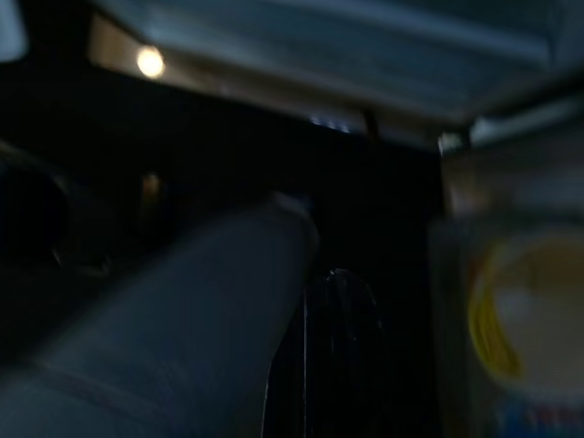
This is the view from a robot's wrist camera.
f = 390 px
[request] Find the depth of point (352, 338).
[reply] 0.079 m.
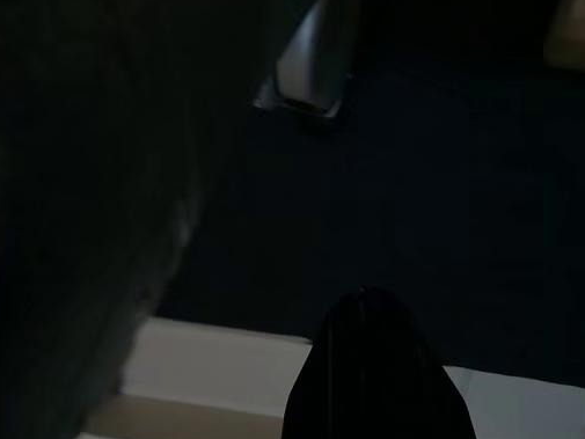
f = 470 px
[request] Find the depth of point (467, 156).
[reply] 0.545 m.
